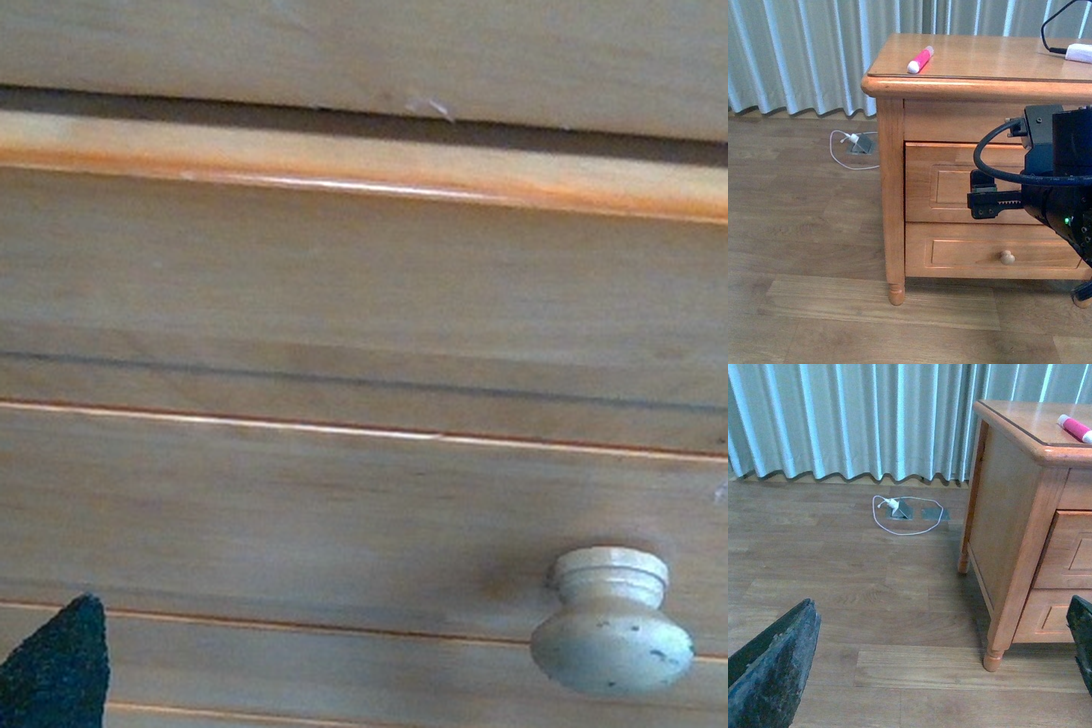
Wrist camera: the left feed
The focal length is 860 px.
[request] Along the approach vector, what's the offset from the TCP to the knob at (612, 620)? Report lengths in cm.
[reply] The knob at (612, 620) lies ahead of the gripper tips, along the gripper axis, by 1.8 cm.
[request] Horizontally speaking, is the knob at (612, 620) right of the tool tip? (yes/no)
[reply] yes
